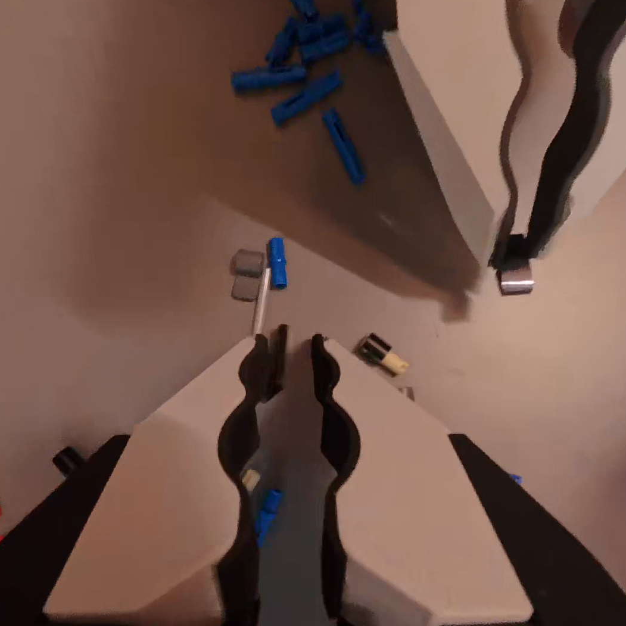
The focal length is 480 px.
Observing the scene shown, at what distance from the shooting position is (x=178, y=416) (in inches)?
3.74

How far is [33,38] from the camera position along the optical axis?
174mm

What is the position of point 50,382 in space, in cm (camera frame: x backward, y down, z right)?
(-15.5, 2.4, -8.8)

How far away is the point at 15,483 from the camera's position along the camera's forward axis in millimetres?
149

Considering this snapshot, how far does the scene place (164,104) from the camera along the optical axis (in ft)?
0.558

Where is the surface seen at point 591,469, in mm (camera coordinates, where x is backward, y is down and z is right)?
(-148, 50, 87)

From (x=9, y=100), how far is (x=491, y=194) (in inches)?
6.27

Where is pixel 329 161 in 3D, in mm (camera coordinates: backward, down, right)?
(-166, -47, 5)

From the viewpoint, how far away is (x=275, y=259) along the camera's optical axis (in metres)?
0.156

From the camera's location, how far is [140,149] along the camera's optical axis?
168 millimetres

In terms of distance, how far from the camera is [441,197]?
16.3 cm

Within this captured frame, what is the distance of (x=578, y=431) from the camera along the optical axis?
0.150m

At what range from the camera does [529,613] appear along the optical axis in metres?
0.059
